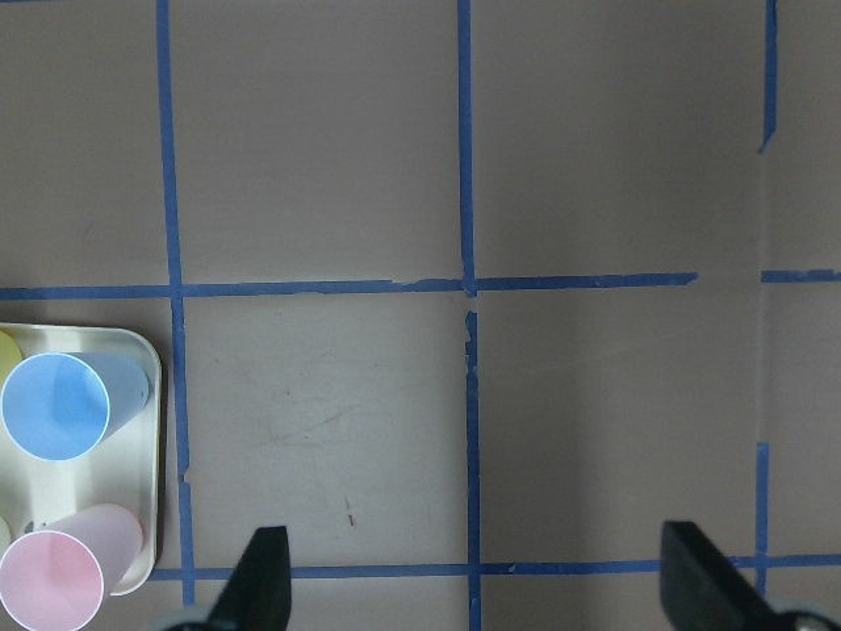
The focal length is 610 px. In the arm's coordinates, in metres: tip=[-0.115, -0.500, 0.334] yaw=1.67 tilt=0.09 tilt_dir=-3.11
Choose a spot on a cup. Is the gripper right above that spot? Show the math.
Cup: at (66, 401)
Going straight down, the gripper lands at: (440, 379)
Offset right in the picture ≈ -0.292 m
Offset up in the picture ≈ -0.007 m
Picture right, in the arm's axes = (cos(yaw), sin(yaw)) = (cos(1.67), sin(1.67)) = (-0.099, 0.995)
Picture up, in the arm's axes = (-sin(yaw), cos(yaw)) = (-0.995, -0.099)
Move = offset right × picture right + offset up × picture up = -0.292 × (-0.099, 0.995) + (-0.007) × (-0.995, -0.099) = (0.036, -0.290) m
Goal = tip + move = (-0.115, -0.500) + (0.036, -0.290) = (-0.079, -0.790) m
Distance to move = √(0.036² + (-0.290)²) = 0.292 m
Lined up (within 0.02 m)? 0.292 ≥ 0.02, so no
